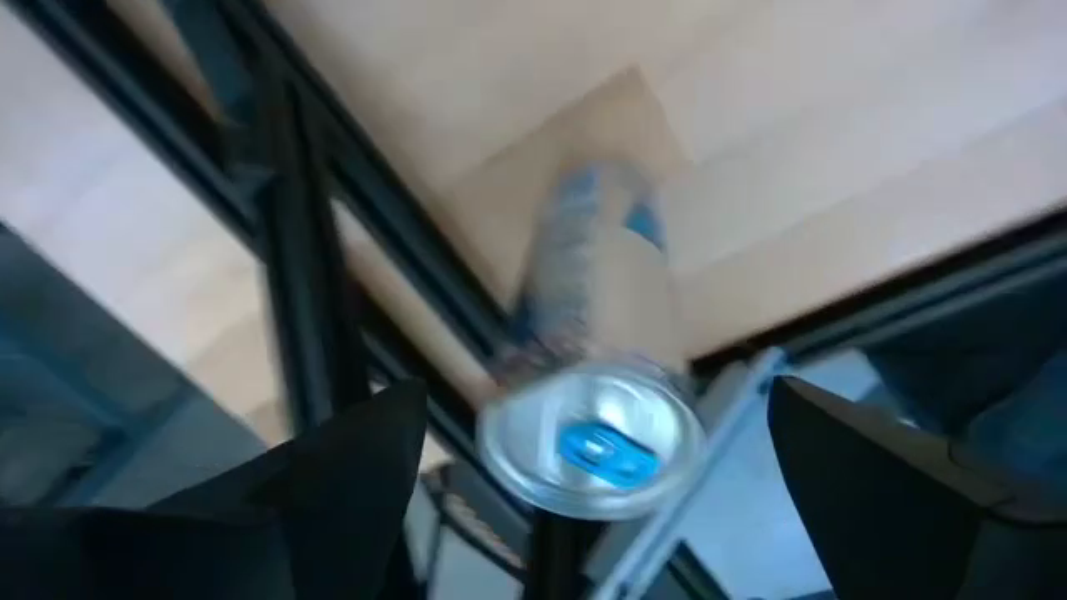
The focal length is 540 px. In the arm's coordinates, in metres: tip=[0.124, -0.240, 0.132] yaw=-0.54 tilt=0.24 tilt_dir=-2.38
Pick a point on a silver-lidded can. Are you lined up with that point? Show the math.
Silver-lidded can: pixel (587, 435)
Where the gripper would land: (585, 231)
Gap right in the picture ≈ 0.001 m
Gap up in the picture ≈ -0.027 m
Picture right, in the arm's axes = (cos(yaw), sin(yaw)) = (cos(-0.54), sin(-0.54)) = (0.858, -0.514)
Picture up, in the arm's axes = (-sin(yaw), cos(yaw)) = (0.514, 0.858)
Move = gap right · picture right + gap up · picture up = 0.001 · (0.858, -0.514) + (-0.027) · (0.514, 0.858) = (-0.013, -0.024) m
Target = tip + move = (0.124, -0.240) + (-0.013, -0.024) = (0.111, -0.264) m
Length of the move = √((-0.013)² + (-0.024)²) = 0.027 m
Lined up (within 0.02 m)? 0.027 ≥ 0.02, so no
